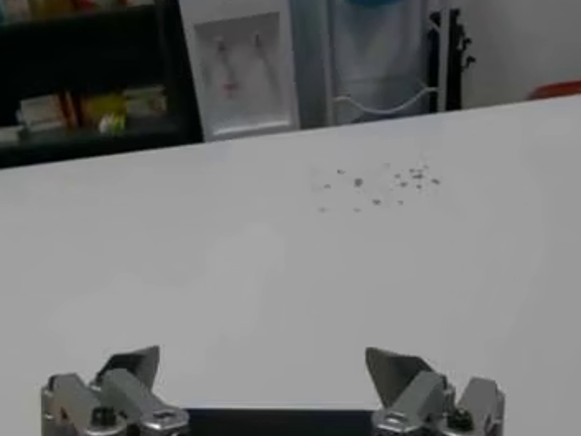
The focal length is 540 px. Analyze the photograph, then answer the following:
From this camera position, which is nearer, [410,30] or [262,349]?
[262,349]

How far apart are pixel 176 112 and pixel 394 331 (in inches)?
62.76

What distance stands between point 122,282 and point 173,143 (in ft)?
4.706

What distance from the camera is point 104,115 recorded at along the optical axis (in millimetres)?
1852

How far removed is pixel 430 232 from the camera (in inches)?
17.25

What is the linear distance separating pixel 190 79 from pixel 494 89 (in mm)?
1082

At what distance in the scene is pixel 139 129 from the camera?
174.2 centimetres

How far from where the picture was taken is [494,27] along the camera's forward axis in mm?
1902

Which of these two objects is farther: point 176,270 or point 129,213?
point 129,213

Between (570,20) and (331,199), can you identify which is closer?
(331,199)

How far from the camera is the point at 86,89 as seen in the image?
75.64 inches

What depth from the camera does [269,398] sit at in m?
0.305

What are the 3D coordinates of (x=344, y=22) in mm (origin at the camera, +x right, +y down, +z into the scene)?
(178, -664, 1873)

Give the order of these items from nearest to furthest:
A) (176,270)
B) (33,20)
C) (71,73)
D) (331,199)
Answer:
(176,270)
(331,199)
(33,20)
(71,73)

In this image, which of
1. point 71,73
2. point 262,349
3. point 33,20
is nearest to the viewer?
point 262,349

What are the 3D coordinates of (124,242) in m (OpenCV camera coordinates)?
(-0.149, 0.022, 0.469)

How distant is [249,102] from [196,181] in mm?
1116

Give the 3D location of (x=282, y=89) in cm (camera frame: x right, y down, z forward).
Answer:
(-3.0, -37.9, 161.2)

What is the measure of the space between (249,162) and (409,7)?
1491 mm

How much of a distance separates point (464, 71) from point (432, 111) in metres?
0.340

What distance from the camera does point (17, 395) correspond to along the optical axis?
320 mm

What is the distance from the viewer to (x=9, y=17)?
171.1 cm

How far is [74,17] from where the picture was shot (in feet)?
5.076
